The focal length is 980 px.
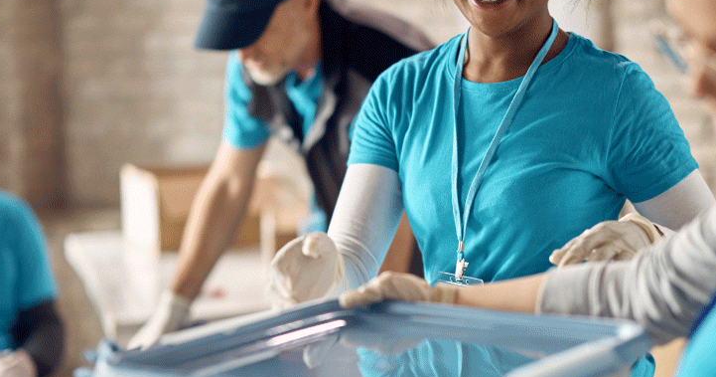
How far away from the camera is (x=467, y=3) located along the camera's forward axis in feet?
3.90

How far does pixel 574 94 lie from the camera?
1.16 meters

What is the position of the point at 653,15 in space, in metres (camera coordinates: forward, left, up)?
(4.29, -1.32, 0.77)

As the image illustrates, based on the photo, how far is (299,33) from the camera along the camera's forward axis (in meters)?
2.09

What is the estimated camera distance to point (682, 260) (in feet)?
2.88

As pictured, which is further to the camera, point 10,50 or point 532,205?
point 10,50

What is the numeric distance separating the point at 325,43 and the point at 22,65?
331cm

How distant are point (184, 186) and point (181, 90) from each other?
5.66 ft

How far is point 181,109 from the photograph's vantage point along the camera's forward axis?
17.1ft

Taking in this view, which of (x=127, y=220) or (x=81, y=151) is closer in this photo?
(x=127, y=220)

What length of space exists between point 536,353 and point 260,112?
1.45 m

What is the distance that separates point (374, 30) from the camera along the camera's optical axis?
2016 millimetres

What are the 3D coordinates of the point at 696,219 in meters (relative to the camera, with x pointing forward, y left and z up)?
(0.88, -0.31, -0.03)

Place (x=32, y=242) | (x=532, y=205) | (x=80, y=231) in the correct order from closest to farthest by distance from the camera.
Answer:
(x=532, y=205)
(x=32, y=242)
(x=80, y=231)

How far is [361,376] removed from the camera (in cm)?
83

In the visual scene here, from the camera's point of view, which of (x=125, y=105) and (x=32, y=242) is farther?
(x=125, y=105)

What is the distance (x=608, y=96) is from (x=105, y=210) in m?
4.41

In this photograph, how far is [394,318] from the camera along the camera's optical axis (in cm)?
95

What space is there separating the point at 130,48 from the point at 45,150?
0.70 meters

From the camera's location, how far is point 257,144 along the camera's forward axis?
232 cm

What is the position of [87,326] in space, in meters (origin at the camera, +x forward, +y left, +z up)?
(4.43, 1.21, -0.62)

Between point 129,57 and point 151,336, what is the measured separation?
322 cm

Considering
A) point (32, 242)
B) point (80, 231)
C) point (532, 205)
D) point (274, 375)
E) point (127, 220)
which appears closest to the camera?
point (274, 375)
